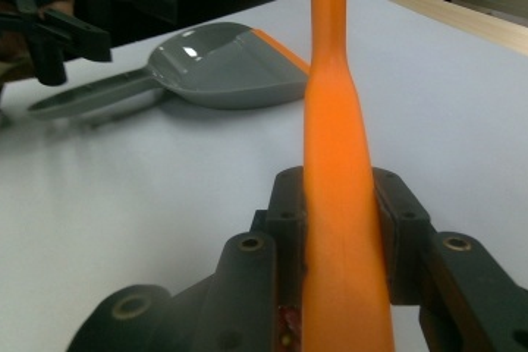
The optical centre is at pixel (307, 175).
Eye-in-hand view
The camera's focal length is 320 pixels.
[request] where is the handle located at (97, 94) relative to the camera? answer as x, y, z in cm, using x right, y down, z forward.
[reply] (-18.4, -7.1, 27.8)
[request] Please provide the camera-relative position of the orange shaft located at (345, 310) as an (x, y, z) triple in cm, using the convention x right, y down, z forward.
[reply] (0.9, 3.0, 7.1)
